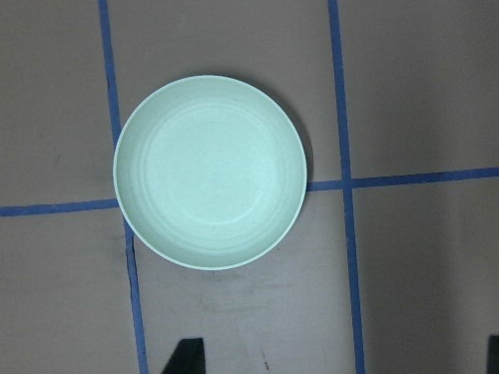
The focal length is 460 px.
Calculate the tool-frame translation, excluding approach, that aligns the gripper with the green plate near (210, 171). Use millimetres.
left by 117 mm; up by 34 mm
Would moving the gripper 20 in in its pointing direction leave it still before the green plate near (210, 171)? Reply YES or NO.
NO
